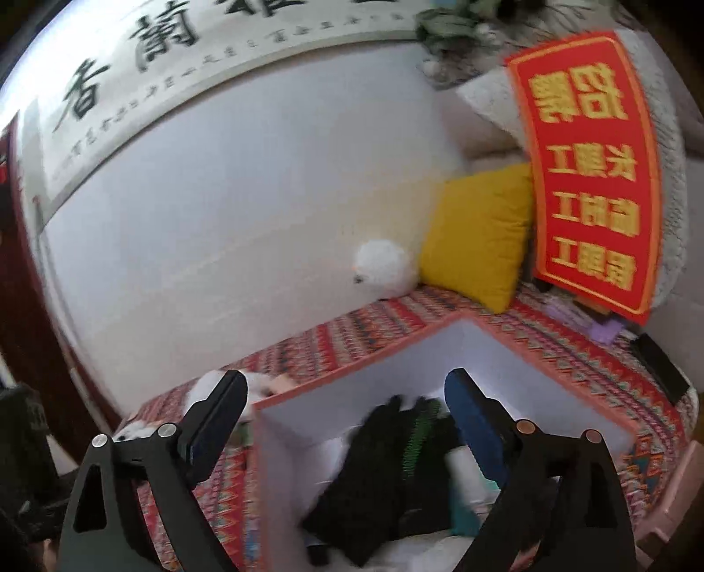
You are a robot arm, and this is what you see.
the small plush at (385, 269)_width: 181 mm
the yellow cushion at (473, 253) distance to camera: 610 mm
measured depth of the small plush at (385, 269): 743 mm
